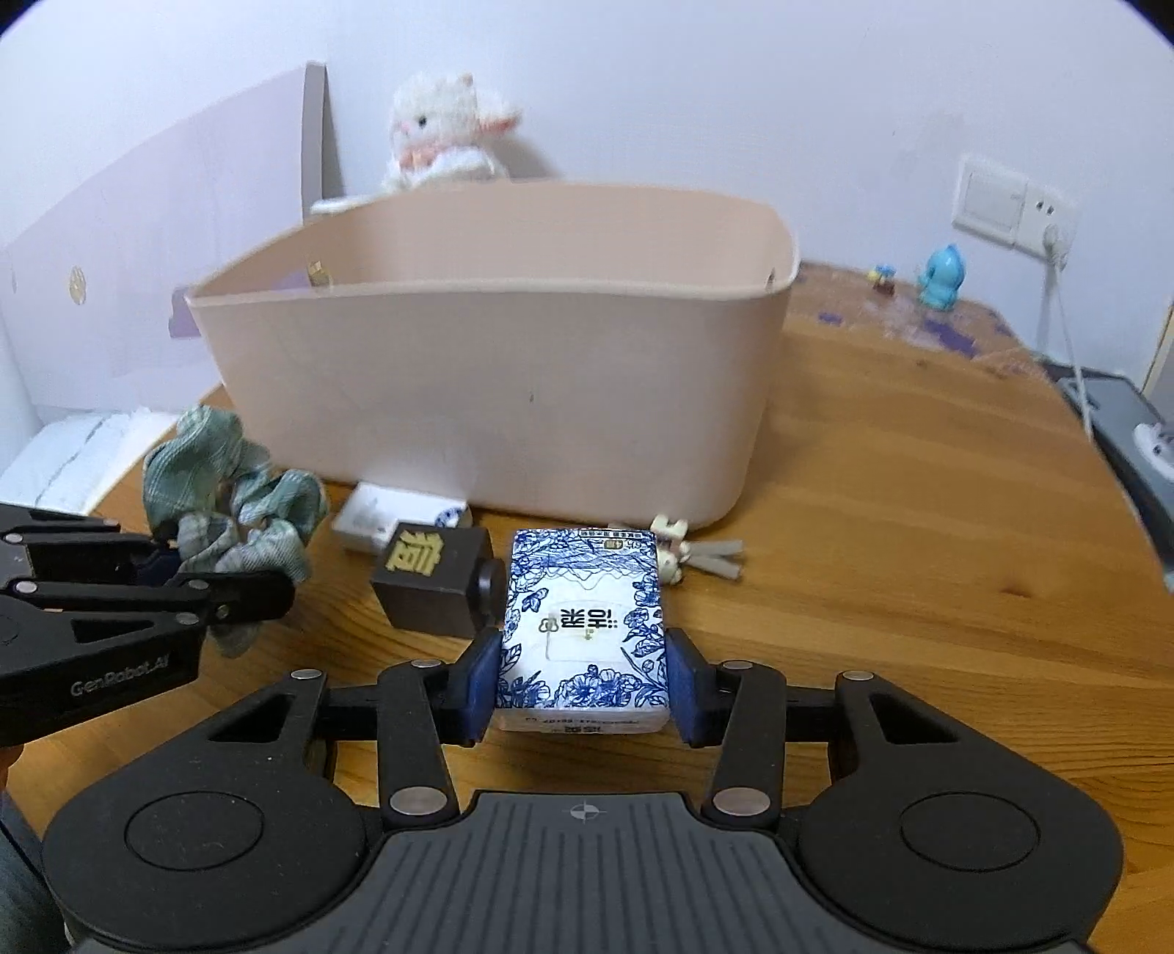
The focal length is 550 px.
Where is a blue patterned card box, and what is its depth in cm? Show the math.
Pixel: (585, 624)
Edge pixels: (504, 630), (662, 630)
Span in pixels = 662 − 504 = 158 px
Physical span ≈ 4.0 cm
Distance from the camera = focal length × physical span / span in pixels = 550 × 4.0 / 158 = 13.9 cm
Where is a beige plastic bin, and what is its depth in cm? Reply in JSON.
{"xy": [556, 349], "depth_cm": 17.9}
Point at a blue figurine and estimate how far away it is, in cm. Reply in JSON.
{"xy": [943, 276], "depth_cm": 45.1}
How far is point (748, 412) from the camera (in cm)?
20.0
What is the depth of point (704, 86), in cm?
45.2
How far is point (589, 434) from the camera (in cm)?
20.5
